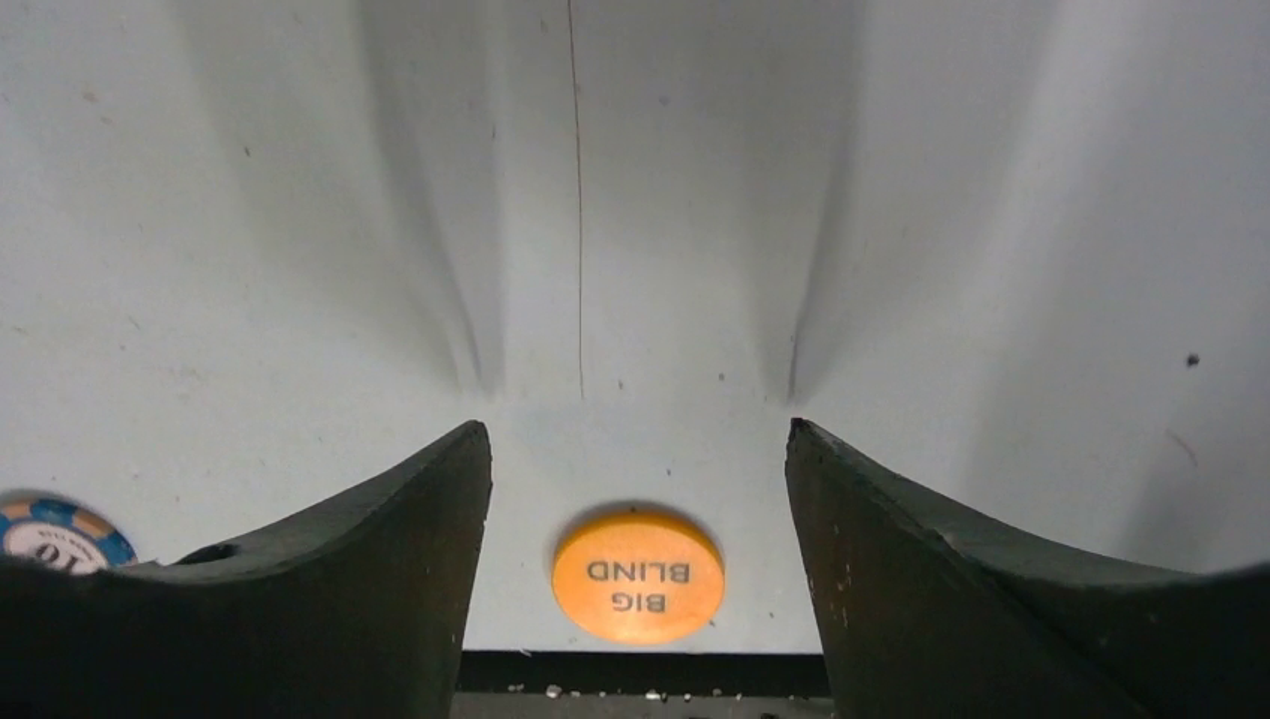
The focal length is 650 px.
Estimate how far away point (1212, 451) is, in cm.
15.6
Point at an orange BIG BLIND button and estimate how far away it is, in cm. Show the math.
Pixel: (637, 575)
Endpoints: (553, 578), (724, 578)
Apparent size = 724 - 553 = 171 px
Physical size ~ 4.7 cm
Depth = focal length * physical size / apparent size = 650 * 4.7 / 171 = 17.9 cm
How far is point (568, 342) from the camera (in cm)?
14.7
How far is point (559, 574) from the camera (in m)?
0.178
